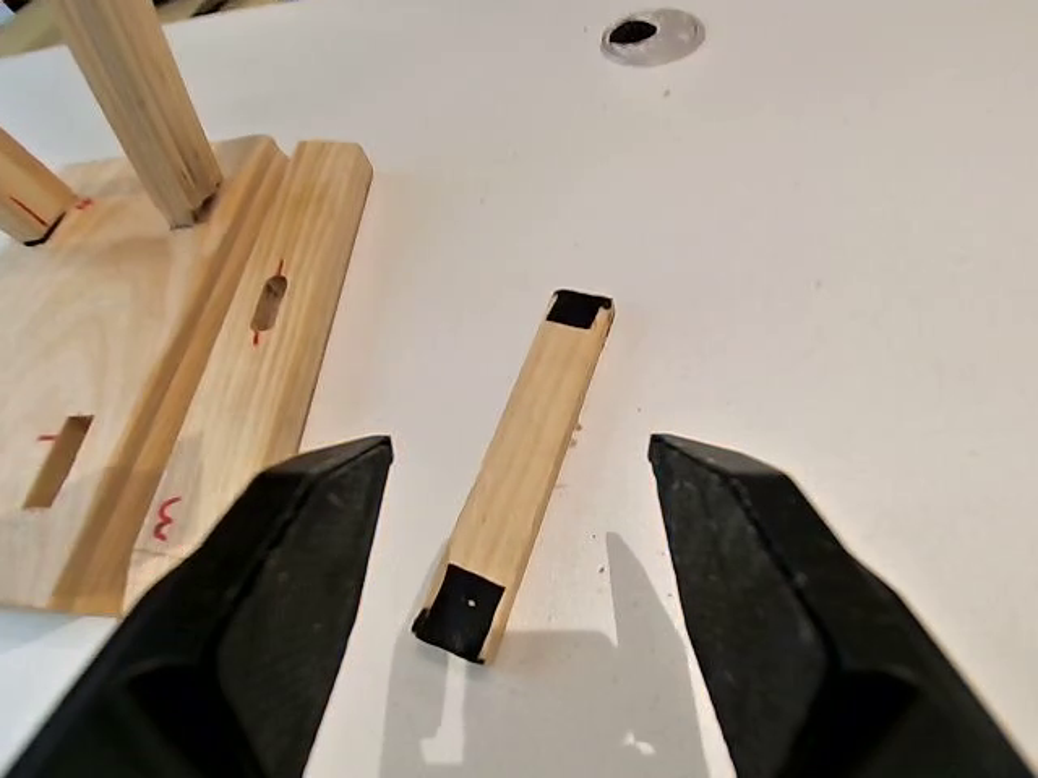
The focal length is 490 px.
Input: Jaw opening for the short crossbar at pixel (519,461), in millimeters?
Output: 25 millimeters.
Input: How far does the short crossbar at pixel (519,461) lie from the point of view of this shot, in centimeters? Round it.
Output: 16 centimeters.
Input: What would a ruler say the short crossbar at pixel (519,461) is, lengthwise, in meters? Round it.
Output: 0.13 meters.
